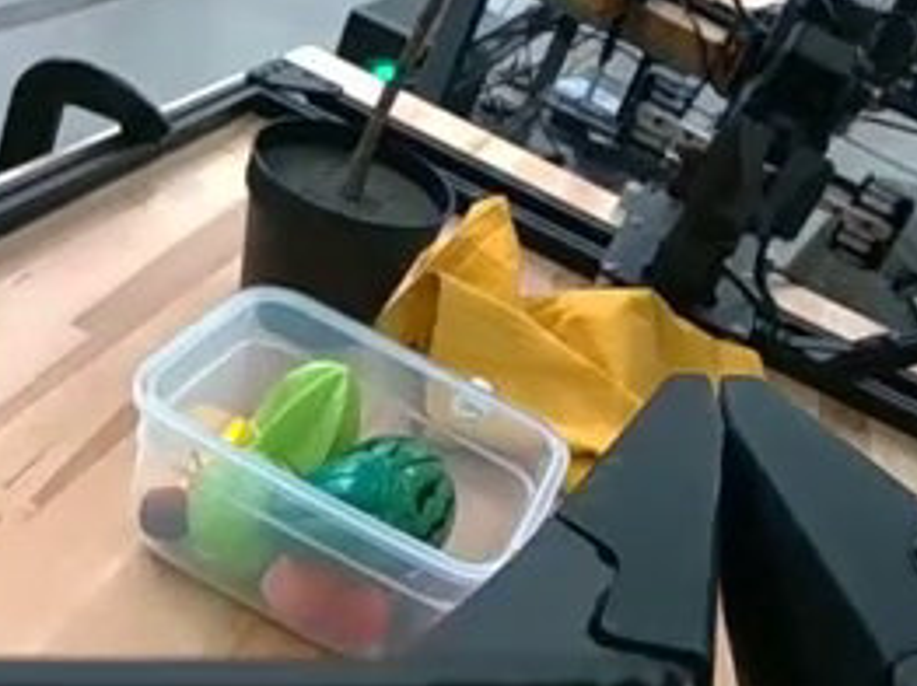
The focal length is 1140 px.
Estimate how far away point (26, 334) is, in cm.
56.7
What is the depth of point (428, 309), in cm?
69.8
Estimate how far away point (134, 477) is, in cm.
51.6
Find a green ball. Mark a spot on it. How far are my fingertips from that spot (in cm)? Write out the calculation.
Where the fingertips would meet: pixel (735, 437), depth: about 11.0 cm
Green ball: pixel (386, 474), depth: about 48.8 cm
Ahead = object depth - fingertip depth = 48.8 - 11.0 = 37.8 cm
Right of the fingertips: about -11.5 cm
Down from the fingertips: about 8.2 cm
Distance = sqrt(ahead^2 + right^2 + down^2) = sqrt(37.8^2 + (-11.5)^2 + 8.2^2) = 40.4 cm
